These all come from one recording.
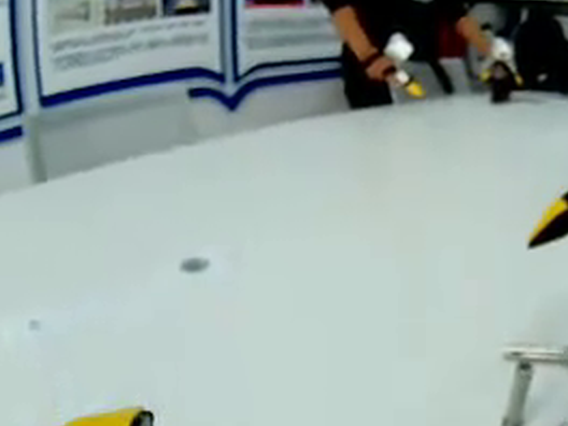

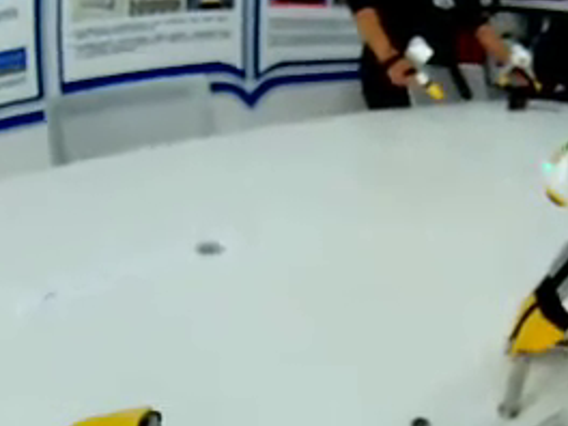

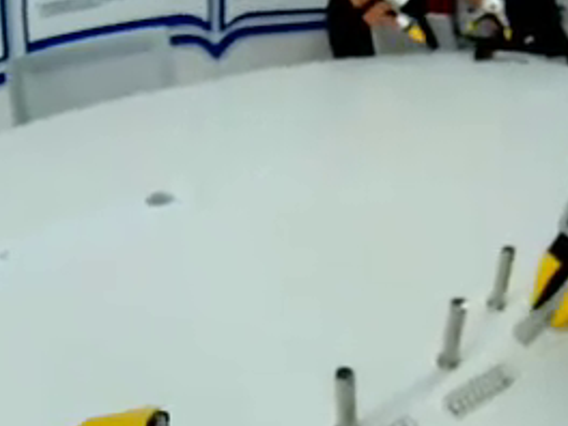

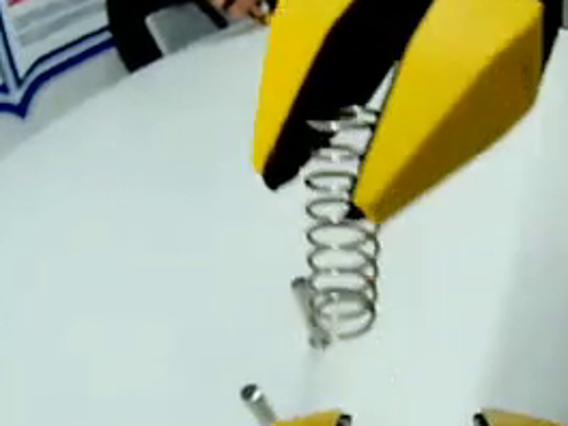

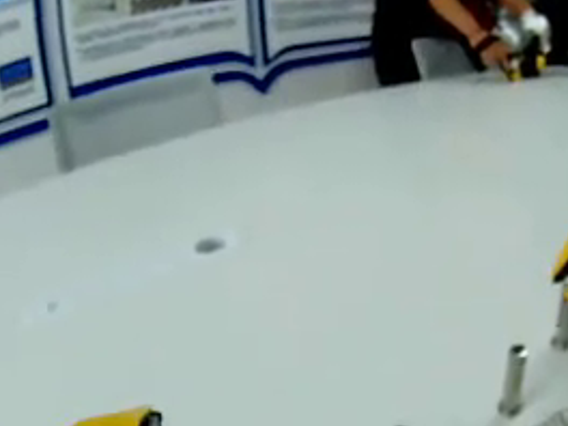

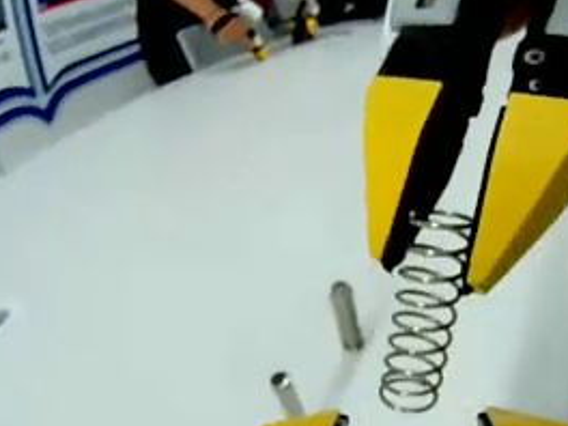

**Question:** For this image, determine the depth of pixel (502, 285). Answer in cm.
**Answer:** 33 centimetres.

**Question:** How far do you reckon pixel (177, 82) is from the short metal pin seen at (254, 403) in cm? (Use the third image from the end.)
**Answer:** About 92 centimetres apart.

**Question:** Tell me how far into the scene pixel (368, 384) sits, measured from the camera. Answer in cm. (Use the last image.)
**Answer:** It's about 29 centimetres away.

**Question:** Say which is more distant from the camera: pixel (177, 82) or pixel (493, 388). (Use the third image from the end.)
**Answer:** pixel (177, 82)

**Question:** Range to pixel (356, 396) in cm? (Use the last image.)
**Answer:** Roughly 28 centimetres.

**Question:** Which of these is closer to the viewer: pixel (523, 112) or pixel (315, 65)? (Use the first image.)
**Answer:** It looks like pixel (523, 112) is nearer.

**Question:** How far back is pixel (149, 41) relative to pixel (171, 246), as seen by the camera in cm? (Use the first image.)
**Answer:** Close to 144 centimetres.

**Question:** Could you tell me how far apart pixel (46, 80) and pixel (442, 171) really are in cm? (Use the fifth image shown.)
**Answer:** Just about 187 centimetres.

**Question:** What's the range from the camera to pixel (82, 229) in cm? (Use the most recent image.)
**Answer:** It's 59 centimetres away.

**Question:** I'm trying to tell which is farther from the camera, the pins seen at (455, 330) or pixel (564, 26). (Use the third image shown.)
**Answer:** It's pixel (564, 26).

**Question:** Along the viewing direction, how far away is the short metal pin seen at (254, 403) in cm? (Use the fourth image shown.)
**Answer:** 22 centimetres from the camera.

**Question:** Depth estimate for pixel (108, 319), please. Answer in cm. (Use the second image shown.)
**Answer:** Estimated at 43 centimetres.

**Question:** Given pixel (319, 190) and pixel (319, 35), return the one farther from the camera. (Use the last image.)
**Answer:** Probably pixel (319, 35).

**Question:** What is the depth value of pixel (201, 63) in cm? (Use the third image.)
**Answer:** I'd estimate 230 centimetres.

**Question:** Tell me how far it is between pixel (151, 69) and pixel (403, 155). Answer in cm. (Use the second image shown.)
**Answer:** My estimate is 159 centimetres.

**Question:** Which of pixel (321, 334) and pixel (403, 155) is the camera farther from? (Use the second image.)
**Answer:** Pixel (403, 155) is deeper.

